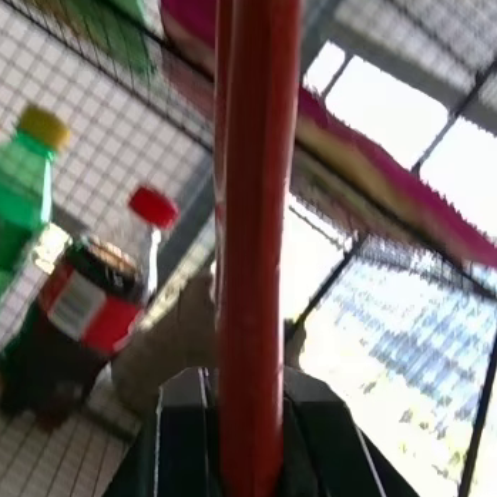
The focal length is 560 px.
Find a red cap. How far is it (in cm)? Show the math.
Location: (157, 211)
Opposite edges: (133, 194), (174, 221)
Size in the image = √((174 − 133)² + (221 − 194)²) = 49 px
Physical size ≈ 2.8 cm
Distance from the camera = focal length × physical size / size in the image = 560 × 2.8 / 49 = 32.0 cm
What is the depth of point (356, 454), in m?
0.068
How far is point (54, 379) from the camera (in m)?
0.319
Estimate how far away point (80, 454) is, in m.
0.344
